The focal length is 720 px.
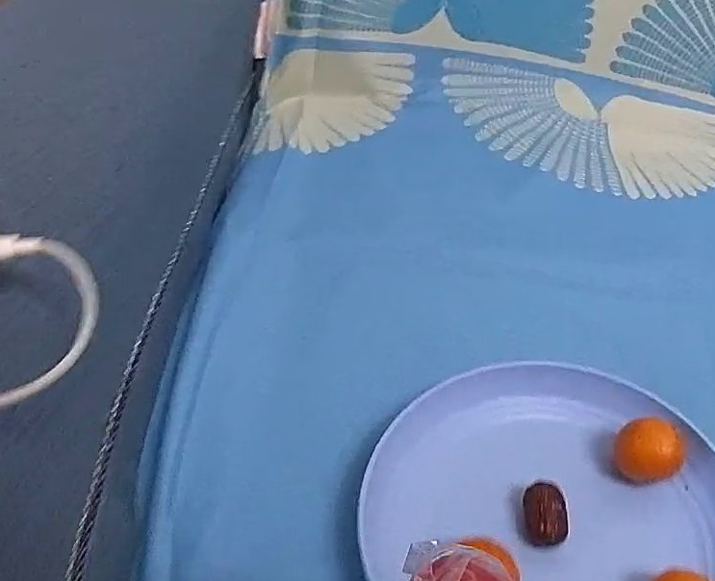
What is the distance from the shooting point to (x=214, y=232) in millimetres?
476

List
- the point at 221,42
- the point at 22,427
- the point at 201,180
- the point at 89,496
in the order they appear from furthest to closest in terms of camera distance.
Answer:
1. the point at 221,42
2. the point at 201,180
3. the point at 89,496
4. the point at 22,427

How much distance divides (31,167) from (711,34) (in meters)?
0.576

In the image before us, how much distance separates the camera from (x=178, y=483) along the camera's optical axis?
33.3cm

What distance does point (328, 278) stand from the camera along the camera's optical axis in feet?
1.510

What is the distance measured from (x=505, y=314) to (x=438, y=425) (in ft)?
0.372

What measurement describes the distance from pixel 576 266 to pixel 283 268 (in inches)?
7.81

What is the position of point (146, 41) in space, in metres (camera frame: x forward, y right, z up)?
(0.427, -0.137, 0.162)

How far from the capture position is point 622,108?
0.618m

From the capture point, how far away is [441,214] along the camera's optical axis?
1.689 feet

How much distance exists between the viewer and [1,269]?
255mm

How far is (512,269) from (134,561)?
0.999ft

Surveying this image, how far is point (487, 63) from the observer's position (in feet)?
2.052

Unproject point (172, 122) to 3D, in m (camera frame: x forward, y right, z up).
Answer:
(0.418, -0.113, 0.104)

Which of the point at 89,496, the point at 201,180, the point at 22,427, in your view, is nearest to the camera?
the point at 22,427

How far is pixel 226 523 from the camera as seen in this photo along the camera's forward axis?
0.328 metres

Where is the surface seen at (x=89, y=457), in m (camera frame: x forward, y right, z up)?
(0.296, -0.120, -0.068)

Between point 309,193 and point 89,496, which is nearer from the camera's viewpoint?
point 89,496

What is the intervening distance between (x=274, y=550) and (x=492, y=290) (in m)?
0.226

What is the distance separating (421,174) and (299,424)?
25.1cm

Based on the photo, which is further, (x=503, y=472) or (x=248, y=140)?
(x=248, y=140)

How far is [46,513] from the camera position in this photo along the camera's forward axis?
25.4 cm

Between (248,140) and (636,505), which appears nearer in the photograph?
(636,505)
